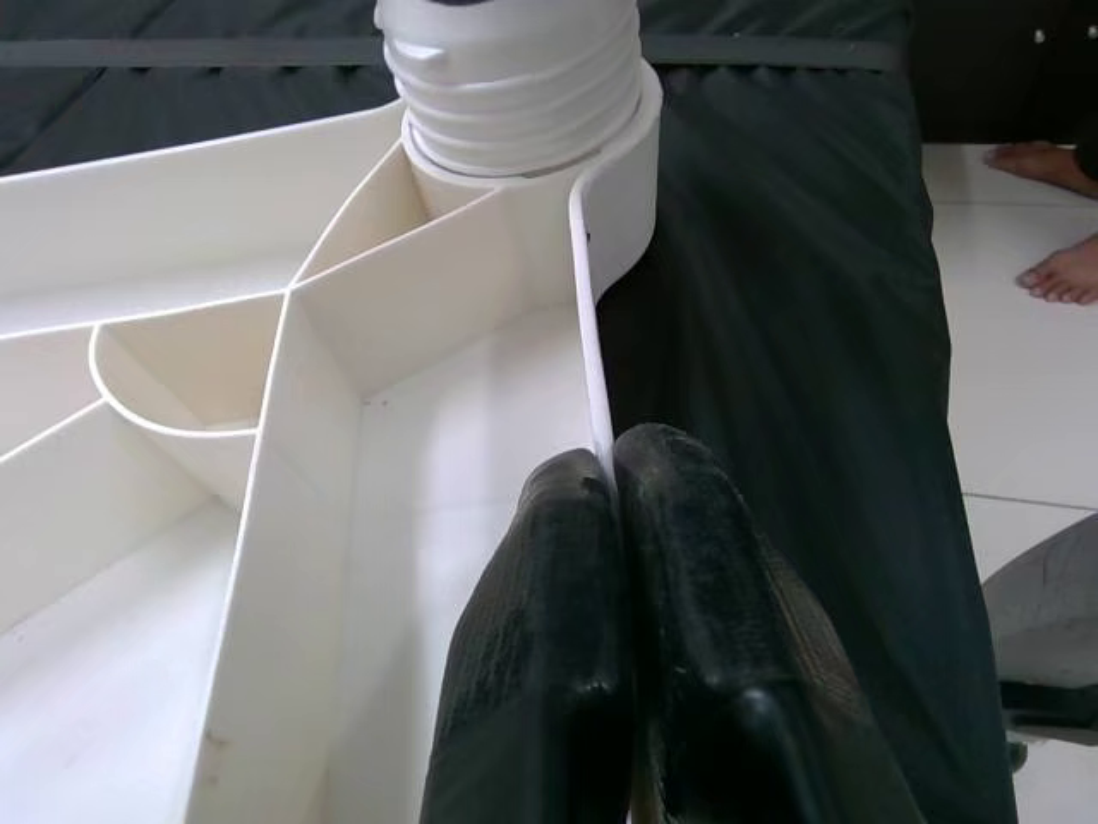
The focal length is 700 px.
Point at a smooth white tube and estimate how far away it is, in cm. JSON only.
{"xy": [517, 86], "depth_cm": 14.1}
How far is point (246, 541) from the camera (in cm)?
11.2
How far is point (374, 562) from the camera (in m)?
0.153
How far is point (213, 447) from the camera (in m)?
0.143
